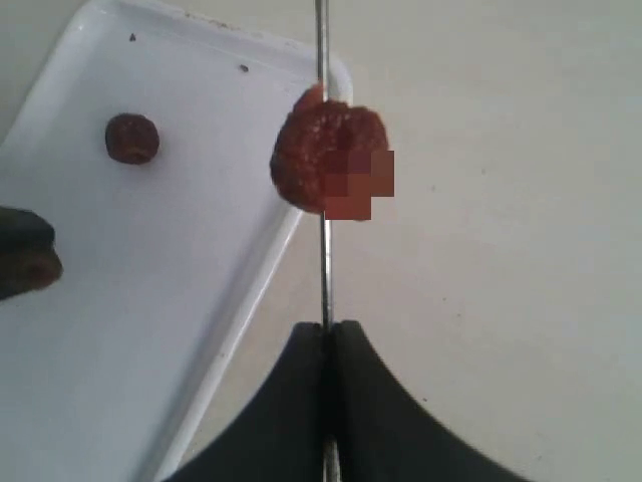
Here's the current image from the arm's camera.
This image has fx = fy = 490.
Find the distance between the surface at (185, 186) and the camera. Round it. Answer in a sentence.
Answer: It's roughly 0.25 meters from the lens.
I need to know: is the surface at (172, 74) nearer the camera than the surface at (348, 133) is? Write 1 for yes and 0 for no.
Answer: 0
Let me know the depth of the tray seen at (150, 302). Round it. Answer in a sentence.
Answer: I'd say 0.24 meters.
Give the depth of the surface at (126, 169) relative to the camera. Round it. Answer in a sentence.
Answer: The camera is 0.26 meters from the surface at (126, 169).
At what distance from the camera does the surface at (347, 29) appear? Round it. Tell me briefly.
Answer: Roughly 0.24 meters.
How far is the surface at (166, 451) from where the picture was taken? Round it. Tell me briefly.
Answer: Estimated at 0.21 meters.
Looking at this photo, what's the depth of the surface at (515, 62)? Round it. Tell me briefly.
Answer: Approximately 0.21 meters.
